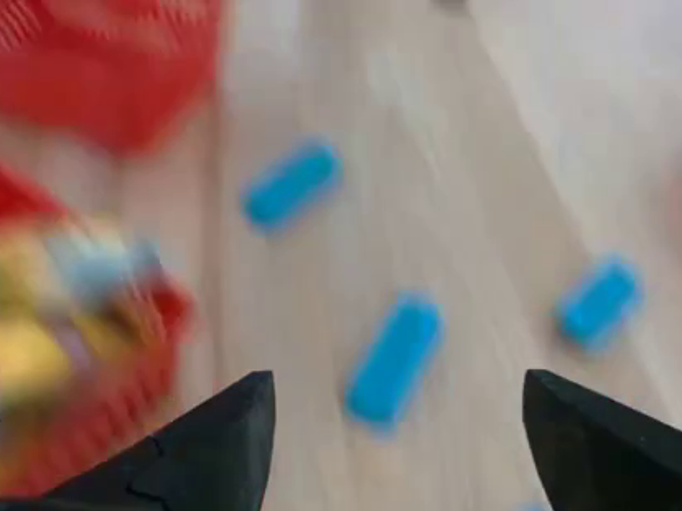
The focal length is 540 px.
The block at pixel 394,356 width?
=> 25 mm
